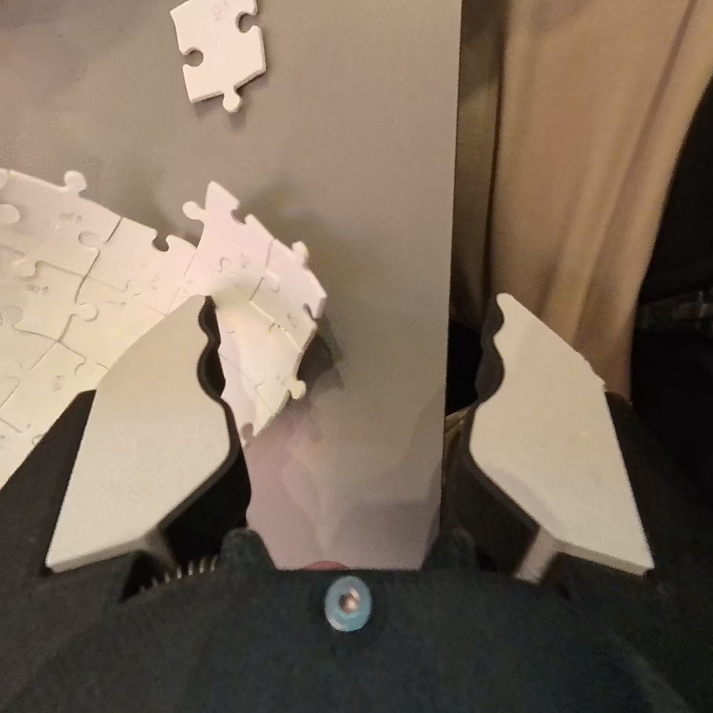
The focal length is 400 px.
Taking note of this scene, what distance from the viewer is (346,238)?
0.422 ft

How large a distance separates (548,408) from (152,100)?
0.147 metres

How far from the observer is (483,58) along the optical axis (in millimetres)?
143

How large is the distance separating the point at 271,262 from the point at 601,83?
0.429 ft

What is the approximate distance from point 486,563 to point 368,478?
6.8 centimetres

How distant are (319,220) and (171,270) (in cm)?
5.4

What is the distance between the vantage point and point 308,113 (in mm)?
118

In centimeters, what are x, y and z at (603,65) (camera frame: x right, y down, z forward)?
(8.5, -10.2, 13.2)

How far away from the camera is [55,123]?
0.424 ft

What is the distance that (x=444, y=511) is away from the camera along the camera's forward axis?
153mm

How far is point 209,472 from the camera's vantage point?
2.76 inches

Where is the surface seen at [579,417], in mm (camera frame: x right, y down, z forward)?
(44, 11, 81)

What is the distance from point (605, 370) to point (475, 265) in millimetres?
67

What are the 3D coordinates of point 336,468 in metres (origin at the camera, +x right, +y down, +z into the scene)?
(-0.008, 0.040, 0.154)

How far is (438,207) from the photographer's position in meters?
0.122

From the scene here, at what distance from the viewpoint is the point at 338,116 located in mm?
118

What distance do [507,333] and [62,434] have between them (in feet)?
0.329

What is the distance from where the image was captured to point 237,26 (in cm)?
11.3
